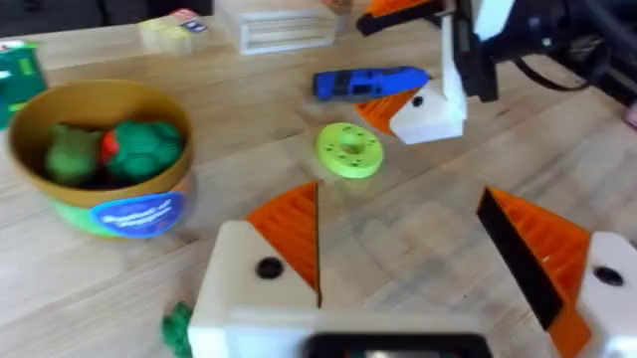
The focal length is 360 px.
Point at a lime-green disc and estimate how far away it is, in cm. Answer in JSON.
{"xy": [348, 148], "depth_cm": 49.1}
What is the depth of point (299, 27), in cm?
62.6
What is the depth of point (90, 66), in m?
0.494
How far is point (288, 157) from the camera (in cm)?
46.3
